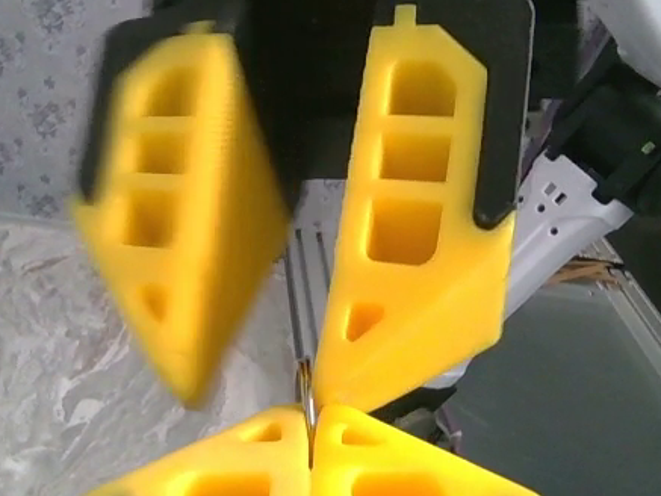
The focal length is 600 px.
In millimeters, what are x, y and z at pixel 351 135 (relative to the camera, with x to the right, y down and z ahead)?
(5, -29, 150)

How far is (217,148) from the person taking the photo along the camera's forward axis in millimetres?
104

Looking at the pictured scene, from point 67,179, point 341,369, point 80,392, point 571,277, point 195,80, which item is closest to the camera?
point 341,369

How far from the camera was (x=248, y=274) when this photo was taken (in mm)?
123

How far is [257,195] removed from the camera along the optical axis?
0.417 ft

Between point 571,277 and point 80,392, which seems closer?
point 80,392

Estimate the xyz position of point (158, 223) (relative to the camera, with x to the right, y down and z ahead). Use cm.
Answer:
(-3.2, -0.5, 10.7)

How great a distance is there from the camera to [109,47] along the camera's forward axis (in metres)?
0.11

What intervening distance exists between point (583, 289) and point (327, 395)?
3.012 ft

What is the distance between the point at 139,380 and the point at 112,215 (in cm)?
49.5

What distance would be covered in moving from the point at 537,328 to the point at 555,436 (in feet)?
0.56

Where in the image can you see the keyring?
[304,387]

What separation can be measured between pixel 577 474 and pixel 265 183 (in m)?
0.64

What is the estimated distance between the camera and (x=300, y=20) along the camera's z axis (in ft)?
0.41

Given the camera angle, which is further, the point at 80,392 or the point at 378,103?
the point at 80,392

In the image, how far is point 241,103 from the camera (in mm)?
115

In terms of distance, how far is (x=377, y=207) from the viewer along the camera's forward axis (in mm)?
94

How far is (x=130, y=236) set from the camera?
105 mm
